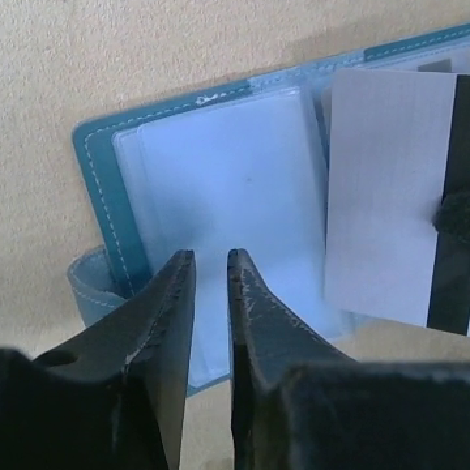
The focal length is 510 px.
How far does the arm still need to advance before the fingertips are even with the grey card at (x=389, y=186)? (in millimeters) About 22 mm.
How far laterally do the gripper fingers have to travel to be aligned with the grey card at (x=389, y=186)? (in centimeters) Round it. That's 6 cm right.
